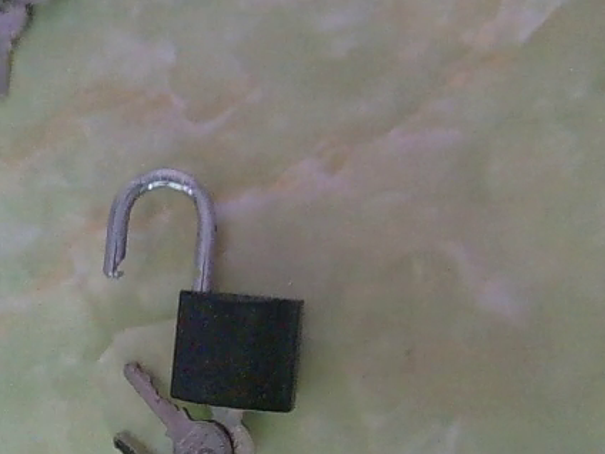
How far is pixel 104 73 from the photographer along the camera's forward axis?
0.16 m

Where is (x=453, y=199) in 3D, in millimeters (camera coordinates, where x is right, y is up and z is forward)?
(41, 7, 148)

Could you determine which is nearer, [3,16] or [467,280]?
[467,280]

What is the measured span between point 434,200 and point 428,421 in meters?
0.06

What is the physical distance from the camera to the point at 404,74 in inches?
6.04

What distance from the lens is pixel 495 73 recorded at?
0.15m

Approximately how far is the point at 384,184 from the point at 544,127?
0.05 meters

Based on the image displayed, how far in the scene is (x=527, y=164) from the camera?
147 millimetres

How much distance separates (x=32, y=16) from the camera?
0.545ft

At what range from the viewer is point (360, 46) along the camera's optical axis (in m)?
0.16

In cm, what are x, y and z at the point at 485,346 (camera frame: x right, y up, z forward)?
(4.9, -3.2, 14.3)

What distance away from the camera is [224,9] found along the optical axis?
0.16 metres

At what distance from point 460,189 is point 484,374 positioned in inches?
1.97

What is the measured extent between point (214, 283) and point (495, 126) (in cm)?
8.7

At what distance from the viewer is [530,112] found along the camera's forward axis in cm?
14.9

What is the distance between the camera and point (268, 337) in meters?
0.14

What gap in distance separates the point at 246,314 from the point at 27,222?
6.9 cm

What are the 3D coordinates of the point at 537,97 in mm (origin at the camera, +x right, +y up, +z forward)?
(64, 35, 149)

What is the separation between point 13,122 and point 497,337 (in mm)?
146
